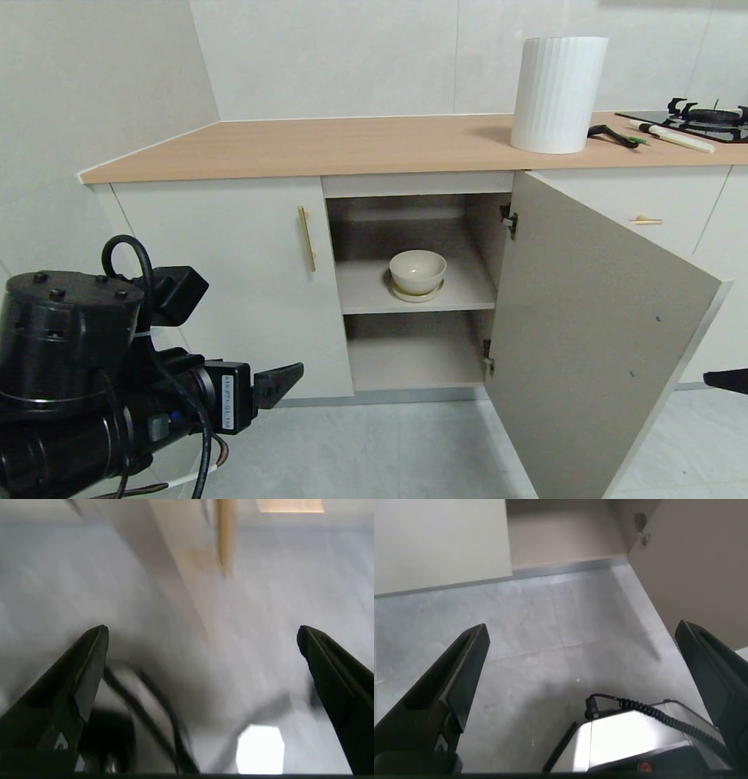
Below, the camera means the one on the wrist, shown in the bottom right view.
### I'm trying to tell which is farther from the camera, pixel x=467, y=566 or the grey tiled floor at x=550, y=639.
the grey tiled floor at x=550, y=639

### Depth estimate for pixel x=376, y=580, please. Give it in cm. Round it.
57cm

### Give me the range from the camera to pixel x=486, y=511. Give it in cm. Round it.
46cm

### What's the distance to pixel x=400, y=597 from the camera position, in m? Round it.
0.74m

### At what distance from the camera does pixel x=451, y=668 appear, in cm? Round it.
10cm

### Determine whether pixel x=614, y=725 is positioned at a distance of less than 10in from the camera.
no

